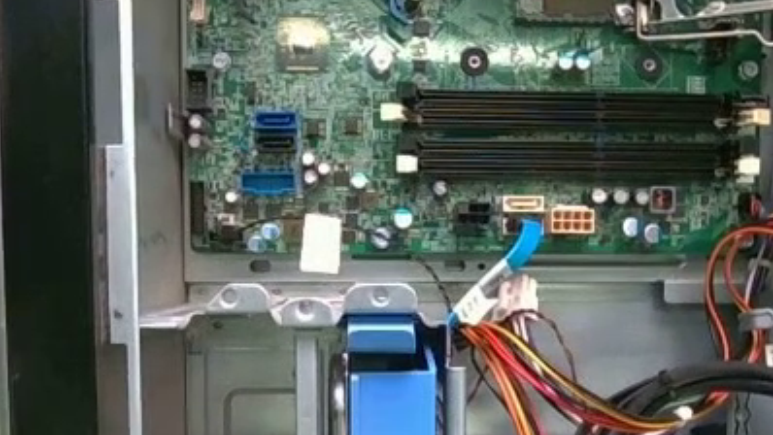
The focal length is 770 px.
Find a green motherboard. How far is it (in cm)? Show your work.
Location: (414, 59)
Endpoints: (187, 52), (760, 52)
Span in pixels = 760 - 187 = 573 px
Real span ≈ 24.4 cm
Depth = focal length × real span / span in pixels = 770 × 24.4 / 573 = 32.8 cm
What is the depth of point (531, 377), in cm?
27.9
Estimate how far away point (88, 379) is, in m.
0.17
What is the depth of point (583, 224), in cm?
32.5
